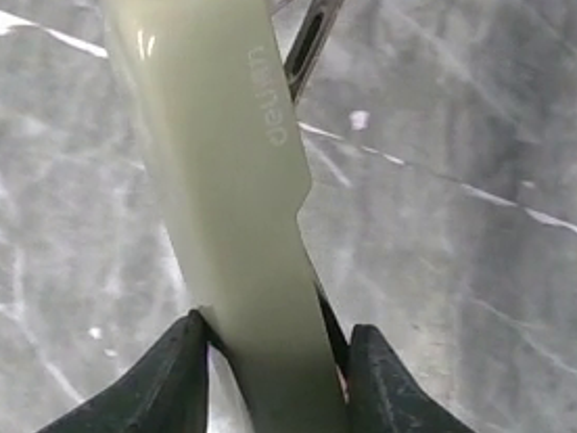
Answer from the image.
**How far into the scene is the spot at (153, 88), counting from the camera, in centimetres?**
About 11.5 centimetres

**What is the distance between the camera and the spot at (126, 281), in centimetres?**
About 31.0 centimetres

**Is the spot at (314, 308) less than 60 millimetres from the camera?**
No

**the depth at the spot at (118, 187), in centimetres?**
About 31.5 centimetres

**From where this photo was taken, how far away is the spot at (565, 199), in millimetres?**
About 255 millimetres

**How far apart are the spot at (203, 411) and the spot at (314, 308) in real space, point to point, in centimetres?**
About 2.4 centimetres

